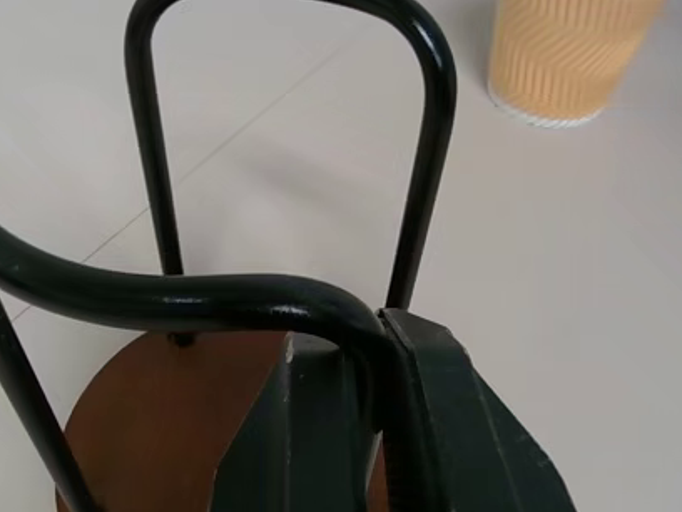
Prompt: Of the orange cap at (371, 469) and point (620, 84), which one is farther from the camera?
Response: No orange cap visible.

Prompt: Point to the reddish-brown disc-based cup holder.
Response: (188, 291)

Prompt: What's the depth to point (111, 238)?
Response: Roughly 24.8 cm.

